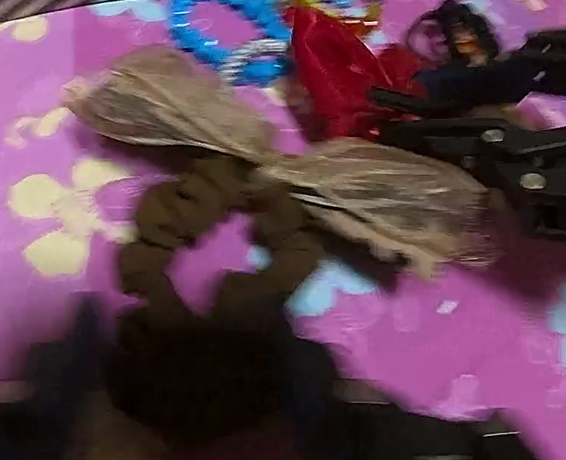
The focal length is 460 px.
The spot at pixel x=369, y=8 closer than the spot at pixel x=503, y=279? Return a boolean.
false

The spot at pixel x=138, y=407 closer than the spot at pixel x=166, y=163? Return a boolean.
true

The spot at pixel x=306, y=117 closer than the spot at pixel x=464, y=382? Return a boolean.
false

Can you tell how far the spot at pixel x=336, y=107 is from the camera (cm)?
15.4 centimeters

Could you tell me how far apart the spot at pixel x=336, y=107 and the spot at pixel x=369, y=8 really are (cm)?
11.1 centimeters

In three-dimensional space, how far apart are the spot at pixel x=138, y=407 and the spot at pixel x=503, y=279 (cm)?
14.4 centimeters

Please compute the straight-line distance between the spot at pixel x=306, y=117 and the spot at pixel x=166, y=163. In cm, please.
6.1 centimeters

